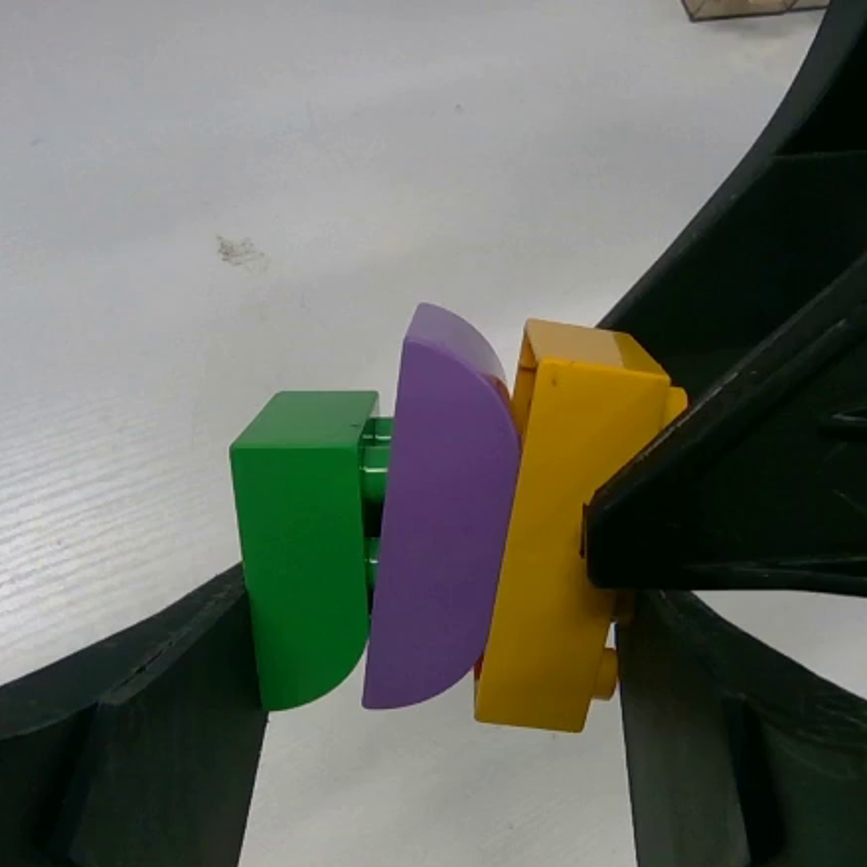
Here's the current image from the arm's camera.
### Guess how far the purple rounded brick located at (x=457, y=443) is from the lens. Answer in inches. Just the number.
4.4

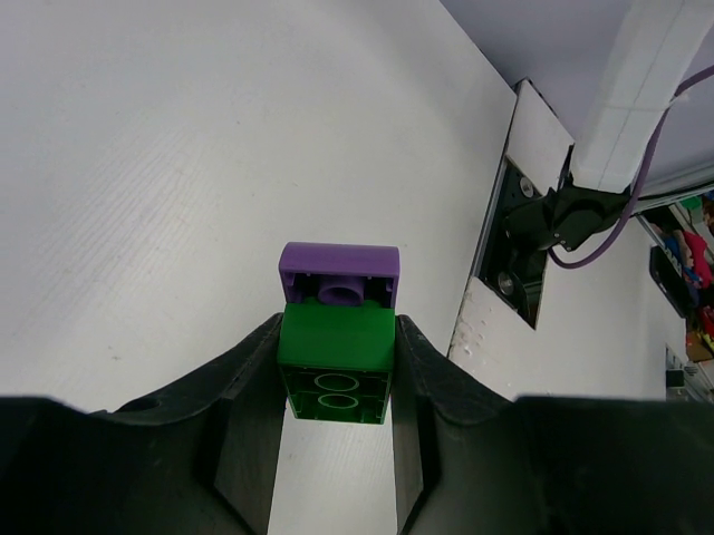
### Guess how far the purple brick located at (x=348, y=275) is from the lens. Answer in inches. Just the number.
4.6

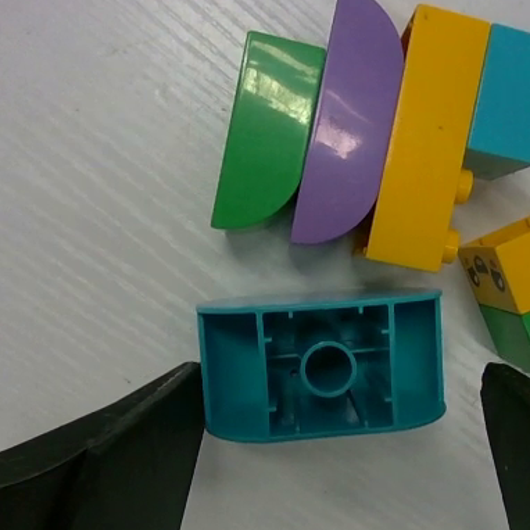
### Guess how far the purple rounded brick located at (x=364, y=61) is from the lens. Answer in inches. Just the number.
5.1

